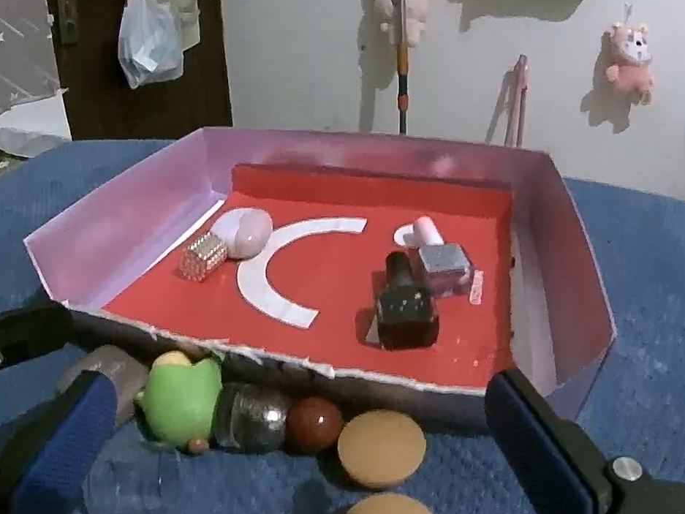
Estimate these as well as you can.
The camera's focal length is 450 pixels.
Measured from the camera, the brown ball at (316,422) is 19 cm away.
